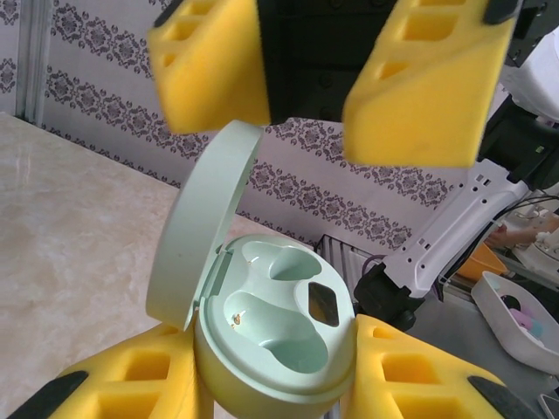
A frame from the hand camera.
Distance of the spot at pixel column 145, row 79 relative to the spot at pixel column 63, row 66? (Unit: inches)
7.1 inches.
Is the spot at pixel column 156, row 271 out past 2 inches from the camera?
Yep.
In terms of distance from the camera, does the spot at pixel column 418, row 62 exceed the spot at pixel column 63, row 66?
Nope.
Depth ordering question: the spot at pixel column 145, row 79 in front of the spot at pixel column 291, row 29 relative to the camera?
Nope.
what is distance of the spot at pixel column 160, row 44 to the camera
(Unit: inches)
4.2 inches.
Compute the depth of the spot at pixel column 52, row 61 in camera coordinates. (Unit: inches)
28.1 inches.
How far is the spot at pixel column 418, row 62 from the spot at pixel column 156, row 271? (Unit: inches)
2.7 inches.
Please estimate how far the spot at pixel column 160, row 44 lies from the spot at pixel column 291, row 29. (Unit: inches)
2.5 inches.
